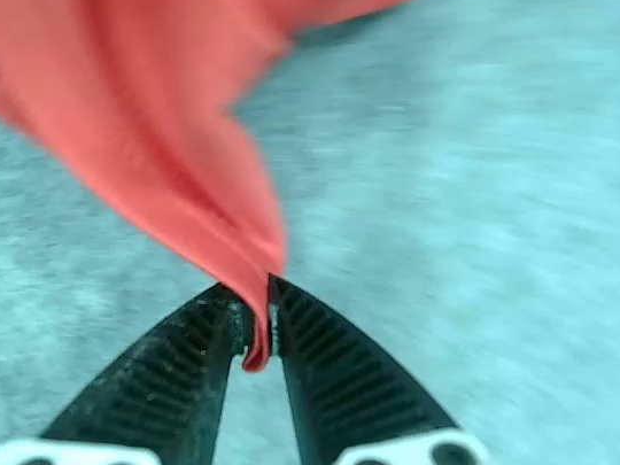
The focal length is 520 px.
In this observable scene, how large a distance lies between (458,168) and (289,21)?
0.261ft

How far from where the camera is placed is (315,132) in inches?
6.28

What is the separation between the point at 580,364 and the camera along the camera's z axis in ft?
0.79

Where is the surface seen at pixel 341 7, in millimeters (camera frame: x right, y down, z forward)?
(8, -60, 138)

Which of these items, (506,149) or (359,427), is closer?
(359,427)

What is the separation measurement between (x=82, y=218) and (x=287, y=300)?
0.07m

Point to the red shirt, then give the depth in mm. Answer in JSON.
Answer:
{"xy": [139, 87], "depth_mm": 129}

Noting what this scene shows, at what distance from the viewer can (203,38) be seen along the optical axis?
12.7 cm

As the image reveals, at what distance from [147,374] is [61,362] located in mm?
82

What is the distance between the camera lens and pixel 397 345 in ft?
0.67

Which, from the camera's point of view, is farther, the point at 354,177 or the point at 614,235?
the point at 614,235

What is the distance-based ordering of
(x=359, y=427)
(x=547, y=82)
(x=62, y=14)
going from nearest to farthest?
(x=359, y=427) < (x=62, y=14) < (x=547, y=82)

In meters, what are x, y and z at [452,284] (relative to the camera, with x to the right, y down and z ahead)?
(0.054, 0.019, 0.200)

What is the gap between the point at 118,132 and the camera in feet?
0.43

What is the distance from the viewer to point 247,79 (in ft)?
0.46

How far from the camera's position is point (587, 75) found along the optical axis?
0.18m

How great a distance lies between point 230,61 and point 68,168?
0.05m

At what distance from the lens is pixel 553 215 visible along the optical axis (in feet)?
0.66
